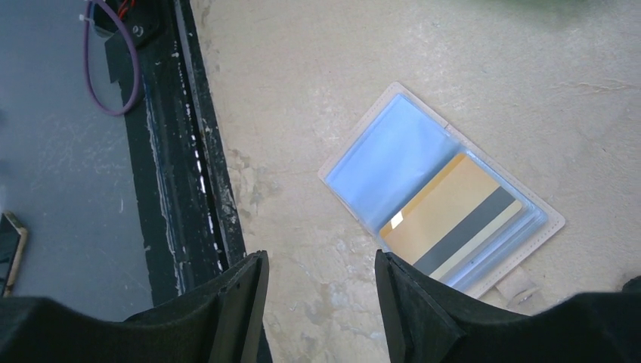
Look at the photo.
Tell me: left or right, which way does the card holder at (394, 155) have to move in this photo to be in line with the gripper?
left
To move the yellow-orange credit card at (449, 219) onto the spot where the card holder at (394, 155) is, which way and how far in camera left/right, up/down and forward/back? I need it in centimeters. Use signs: + is right and down and forward.
[-3.3, -4.7, +2.6]
